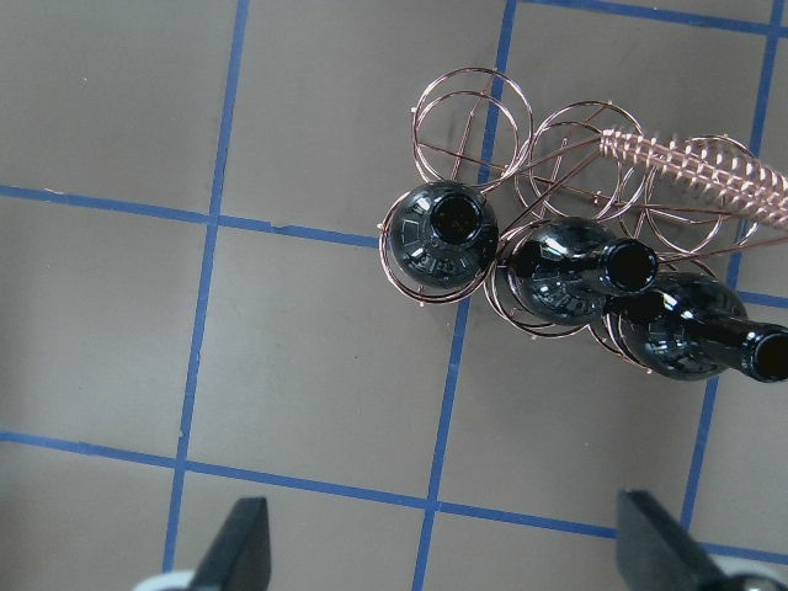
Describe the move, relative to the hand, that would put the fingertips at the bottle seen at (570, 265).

8.9 centimeters right, 6.0 centimeters up, 17.7 centimeters forward

